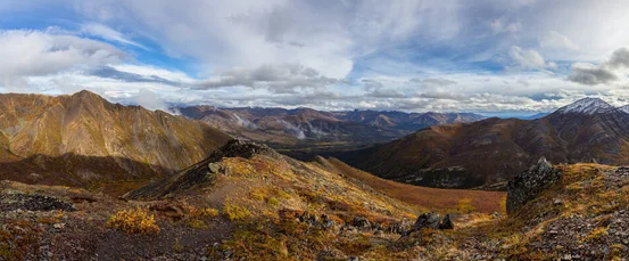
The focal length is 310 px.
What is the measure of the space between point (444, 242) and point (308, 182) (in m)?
42.4

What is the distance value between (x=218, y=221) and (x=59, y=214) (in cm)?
1014

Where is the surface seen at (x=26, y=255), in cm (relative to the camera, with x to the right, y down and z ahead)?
(-1209, 528, 1350)

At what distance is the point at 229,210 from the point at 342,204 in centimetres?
2453

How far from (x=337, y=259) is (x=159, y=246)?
424 inches

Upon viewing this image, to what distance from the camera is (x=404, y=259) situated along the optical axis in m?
20.6

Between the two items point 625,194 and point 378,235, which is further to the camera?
point 378,235

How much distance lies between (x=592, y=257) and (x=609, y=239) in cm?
195

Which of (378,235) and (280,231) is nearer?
(280,231)

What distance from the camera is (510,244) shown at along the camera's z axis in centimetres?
1946

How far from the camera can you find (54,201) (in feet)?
80.1

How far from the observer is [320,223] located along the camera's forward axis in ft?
99.3

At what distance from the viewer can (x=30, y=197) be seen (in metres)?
25.9

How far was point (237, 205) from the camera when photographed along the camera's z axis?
30953 mm

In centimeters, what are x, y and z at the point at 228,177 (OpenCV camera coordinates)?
(-1180, 644, 4322)

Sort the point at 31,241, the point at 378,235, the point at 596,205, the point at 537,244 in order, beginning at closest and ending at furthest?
the point at 31,241, the point at 537,244, the point at 596,205, the point at 378,235

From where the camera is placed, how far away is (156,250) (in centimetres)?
1789

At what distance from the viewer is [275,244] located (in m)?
20.7

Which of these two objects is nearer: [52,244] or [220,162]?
[52,244]

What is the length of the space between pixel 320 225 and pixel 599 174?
25932 millimetres

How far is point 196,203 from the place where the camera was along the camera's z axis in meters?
29.7

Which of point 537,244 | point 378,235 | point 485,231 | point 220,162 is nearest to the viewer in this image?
point 537,244

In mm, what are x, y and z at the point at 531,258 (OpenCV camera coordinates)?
(11325, 6658, 15986)
